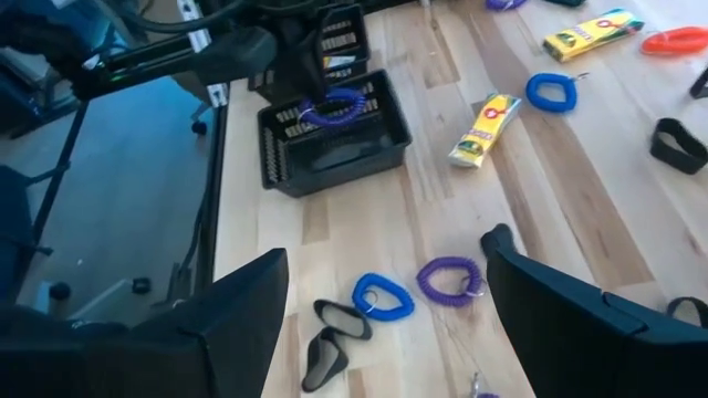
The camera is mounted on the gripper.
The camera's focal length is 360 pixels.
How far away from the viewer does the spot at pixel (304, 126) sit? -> around 17.2 inches
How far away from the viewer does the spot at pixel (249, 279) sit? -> around 3.2 inches
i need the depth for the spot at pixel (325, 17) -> around 12.0 inches
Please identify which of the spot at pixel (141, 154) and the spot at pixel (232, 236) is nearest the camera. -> the spot at pixel (232, 236)
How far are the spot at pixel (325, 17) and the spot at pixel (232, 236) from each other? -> around 9.9 inches
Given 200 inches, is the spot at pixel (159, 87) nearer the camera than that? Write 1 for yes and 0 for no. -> 1
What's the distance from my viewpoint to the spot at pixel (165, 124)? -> around 74.0 inches
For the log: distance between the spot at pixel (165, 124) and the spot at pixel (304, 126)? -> around 69.4 inches
